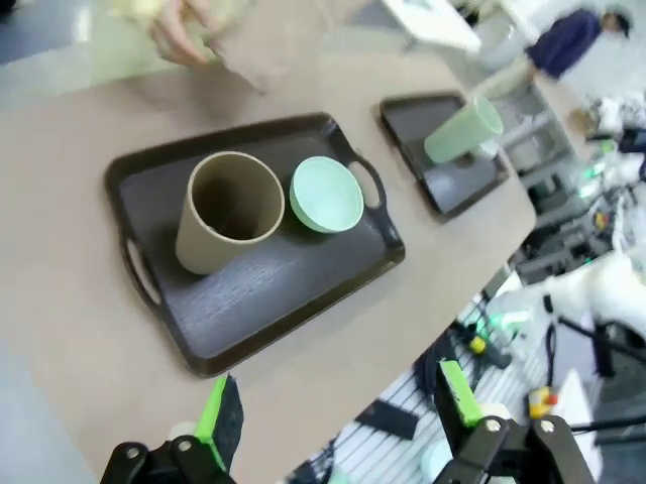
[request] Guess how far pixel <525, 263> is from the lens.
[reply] 90.7 in
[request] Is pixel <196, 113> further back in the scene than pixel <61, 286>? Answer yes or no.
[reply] yes
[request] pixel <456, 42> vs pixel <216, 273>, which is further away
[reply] pixel <456, 42>
